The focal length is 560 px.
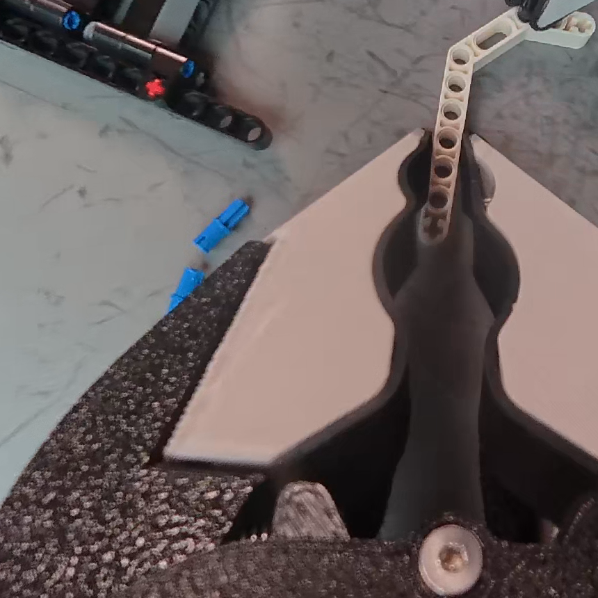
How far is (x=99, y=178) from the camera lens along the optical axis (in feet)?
0.530

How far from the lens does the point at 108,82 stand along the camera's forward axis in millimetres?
149

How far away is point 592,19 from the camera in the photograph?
0.131 metres

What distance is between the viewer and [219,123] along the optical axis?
0.148 m

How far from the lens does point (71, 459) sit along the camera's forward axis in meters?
0.077

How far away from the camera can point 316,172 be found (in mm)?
151

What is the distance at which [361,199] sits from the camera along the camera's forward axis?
0.349 feet
